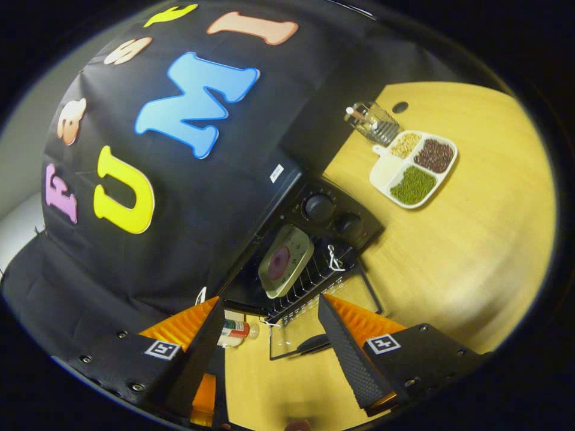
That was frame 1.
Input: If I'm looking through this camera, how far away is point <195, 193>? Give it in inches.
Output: Roughly 22.9 inches.
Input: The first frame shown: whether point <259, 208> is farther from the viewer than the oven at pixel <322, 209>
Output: Yes.
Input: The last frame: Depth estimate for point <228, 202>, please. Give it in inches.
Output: Roughly 24.3 inches.
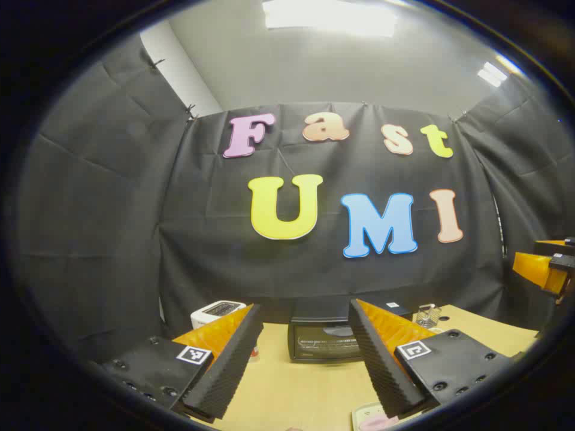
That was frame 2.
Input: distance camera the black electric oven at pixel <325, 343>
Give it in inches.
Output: Roughly 16.6 inches.
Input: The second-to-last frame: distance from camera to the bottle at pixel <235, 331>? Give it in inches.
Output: Roughly 15.8 inches.
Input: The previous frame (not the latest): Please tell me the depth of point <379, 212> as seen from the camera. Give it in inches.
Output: Roughly 13.3 inches.
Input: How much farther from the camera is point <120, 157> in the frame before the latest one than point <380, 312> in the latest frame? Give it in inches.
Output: 13.7 inches.
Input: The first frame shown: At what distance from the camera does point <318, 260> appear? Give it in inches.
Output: Roughly 12.3 inches.
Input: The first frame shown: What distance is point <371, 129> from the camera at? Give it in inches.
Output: Roughly 14.6 inches.
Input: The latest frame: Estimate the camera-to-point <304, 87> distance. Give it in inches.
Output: Roughly 69.4 inches.
